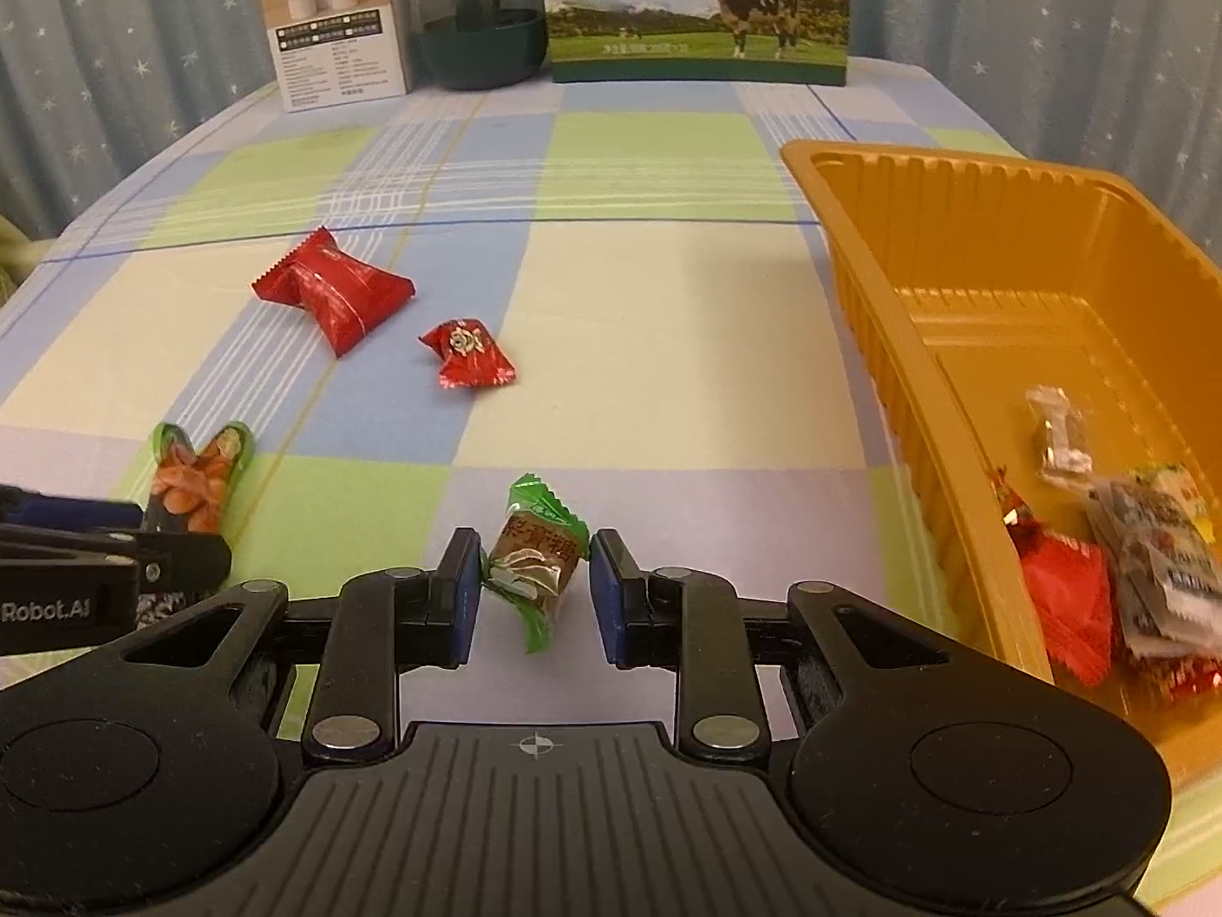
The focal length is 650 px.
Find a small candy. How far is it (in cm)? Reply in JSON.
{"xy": [472, 358], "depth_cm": 25.1}
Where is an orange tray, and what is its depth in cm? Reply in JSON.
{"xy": [987, 276], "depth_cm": 26.0}
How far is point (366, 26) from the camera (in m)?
0.523
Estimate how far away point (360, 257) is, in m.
0.345
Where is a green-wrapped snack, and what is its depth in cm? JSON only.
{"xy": [534, 558], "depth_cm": 14.1}
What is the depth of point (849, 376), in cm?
24.0
